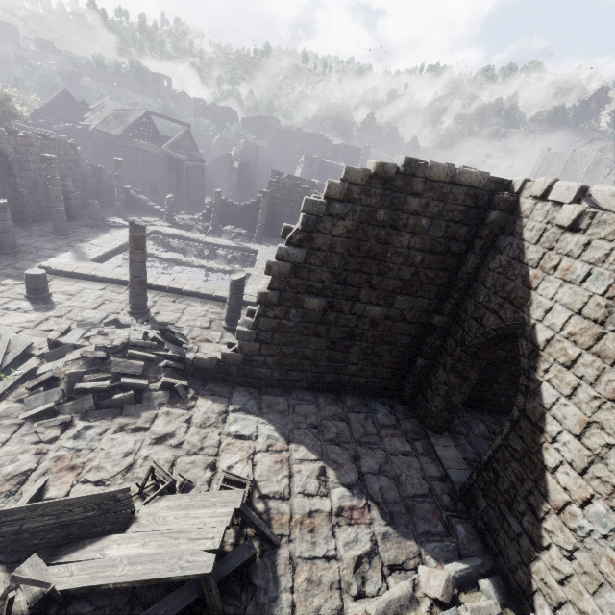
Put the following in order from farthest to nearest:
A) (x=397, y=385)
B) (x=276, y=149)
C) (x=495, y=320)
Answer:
(x=276, y=149)
(x=397, y=385)
(x=495, y=320)

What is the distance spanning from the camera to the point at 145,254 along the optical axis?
35.0 ft

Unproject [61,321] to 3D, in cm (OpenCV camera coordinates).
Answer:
(-798, 45, 1000)

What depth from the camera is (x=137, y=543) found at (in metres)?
4.76

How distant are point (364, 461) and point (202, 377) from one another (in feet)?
16.7

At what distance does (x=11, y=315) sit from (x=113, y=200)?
18.7 m

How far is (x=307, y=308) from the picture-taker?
27.4 feet

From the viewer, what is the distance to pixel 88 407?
7176 mm

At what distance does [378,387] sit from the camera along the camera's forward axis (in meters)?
9.84

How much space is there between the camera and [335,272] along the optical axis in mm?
8016

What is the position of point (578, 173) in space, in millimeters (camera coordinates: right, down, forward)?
(54017, -26674, 61188)

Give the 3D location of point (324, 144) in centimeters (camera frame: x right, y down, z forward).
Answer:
(334, -3238, 6112)

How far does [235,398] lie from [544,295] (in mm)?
7684

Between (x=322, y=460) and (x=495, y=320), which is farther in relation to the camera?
(x=322, y=460)

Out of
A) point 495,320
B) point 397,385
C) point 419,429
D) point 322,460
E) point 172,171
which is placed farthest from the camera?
point 172,171

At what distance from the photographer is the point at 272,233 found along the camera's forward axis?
26.9 m

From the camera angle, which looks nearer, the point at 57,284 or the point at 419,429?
the point at 419,429

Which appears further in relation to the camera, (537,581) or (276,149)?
(276,149)

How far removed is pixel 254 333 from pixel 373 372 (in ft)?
12.8

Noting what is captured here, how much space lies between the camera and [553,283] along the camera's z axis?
5746 mm

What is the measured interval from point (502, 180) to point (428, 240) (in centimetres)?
206

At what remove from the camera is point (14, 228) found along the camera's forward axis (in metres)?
16.4

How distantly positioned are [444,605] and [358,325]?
19.0ft
